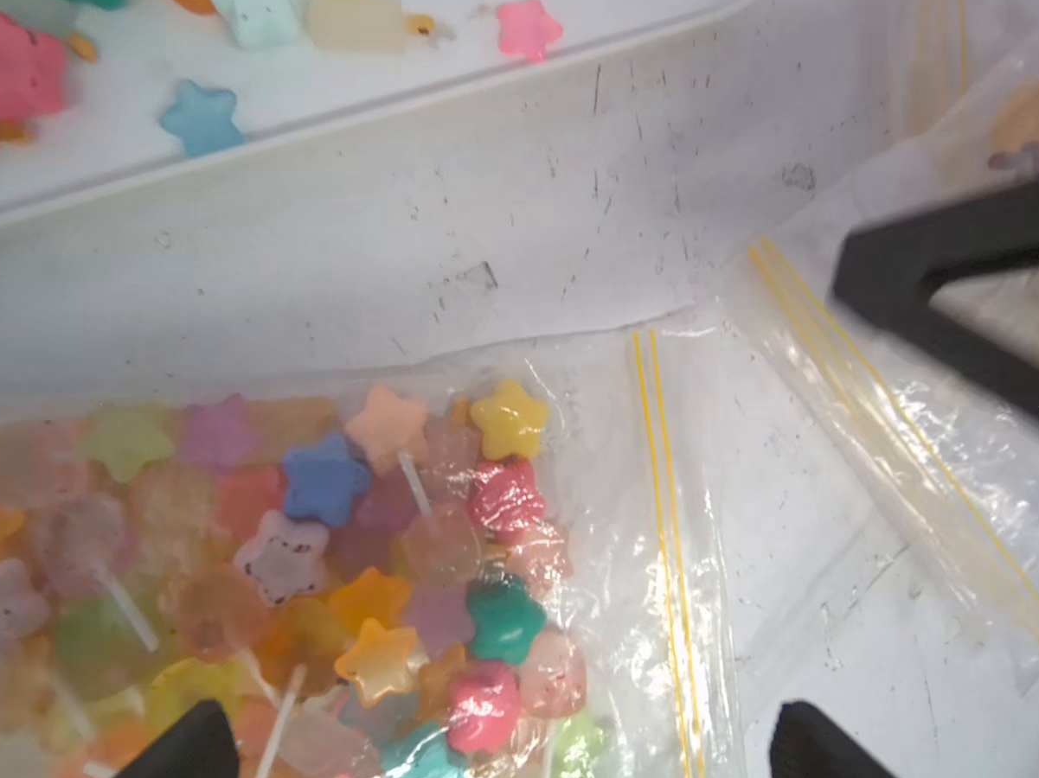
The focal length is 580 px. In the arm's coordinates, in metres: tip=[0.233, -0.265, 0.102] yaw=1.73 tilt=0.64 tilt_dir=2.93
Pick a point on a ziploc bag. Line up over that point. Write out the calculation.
Ziploc bag: pixel (453, 638)
Spot straight below the gripper: (445, 630)
Gap right in the picture ≈ 0.003 m
Gap up in the picture ≈ -0.002 m
Picture right, in the arm's axes = (cos(yaw), sin(yaw)) = (cos(1.73), sin(1.73)) = (-0.159, 0.987)
Picture up, in the arm's axes = (-sin(yaw), cos(yaw)) = (-0.987, -0.159)
Move = gap right · picture right + gap up · picture up = 0.003 · (-0.159, 0.987) + (-0.002) · (-0.987, -0.159) = (0.001, 0.003) m
Target = tip + move = (0.233, -0.265) + (0.001, 0.003) = (0.234, -0.262) m
Distance to move = √(0.001² + 0.003²) = 0.003 m
Lined up to begin with (within 0.02 m)? 0.003 < 0.02, so yes
